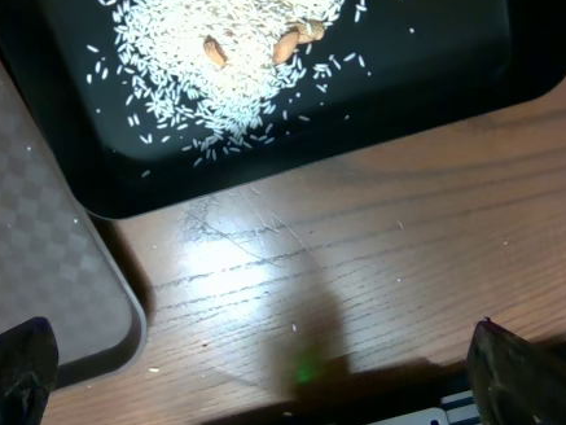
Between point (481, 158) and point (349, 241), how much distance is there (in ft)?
0.323

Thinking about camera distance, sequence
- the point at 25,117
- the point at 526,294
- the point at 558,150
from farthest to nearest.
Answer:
1. the point at 526,294
2. the point at 558,150
3. the point at 25,117

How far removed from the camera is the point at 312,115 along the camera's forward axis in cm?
25.6

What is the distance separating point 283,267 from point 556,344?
21.6 centimetres

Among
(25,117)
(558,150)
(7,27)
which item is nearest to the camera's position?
(7,27)

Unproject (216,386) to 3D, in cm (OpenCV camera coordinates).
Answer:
(-5.3, 13.8, 33.2)

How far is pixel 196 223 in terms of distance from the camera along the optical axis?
281 mm

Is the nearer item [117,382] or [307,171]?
[307,171]

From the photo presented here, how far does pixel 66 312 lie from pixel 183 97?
182 mm

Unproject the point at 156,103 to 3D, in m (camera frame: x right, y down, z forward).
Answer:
(-0.077, -0.067, 0.249)

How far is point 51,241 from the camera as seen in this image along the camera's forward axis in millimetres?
280

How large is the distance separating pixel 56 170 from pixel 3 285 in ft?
0.334

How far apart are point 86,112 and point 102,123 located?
1.2 cm

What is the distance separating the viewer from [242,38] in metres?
0.235

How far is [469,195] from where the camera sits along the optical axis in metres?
0.281

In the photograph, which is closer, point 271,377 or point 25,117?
point 25,117

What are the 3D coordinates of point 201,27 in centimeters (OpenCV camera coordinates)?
(-4.6, -10.5, 23.3)

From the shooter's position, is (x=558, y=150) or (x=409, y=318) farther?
(x=409, y=318)

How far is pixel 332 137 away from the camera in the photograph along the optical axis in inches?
10.01

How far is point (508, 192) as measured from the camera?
0.924 feet

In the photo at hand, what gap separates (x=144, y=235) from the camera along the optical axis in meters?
0.282

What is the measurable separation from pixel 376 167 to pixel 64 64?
0.201m

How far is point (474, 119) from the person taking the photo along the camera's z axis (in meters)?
0.263
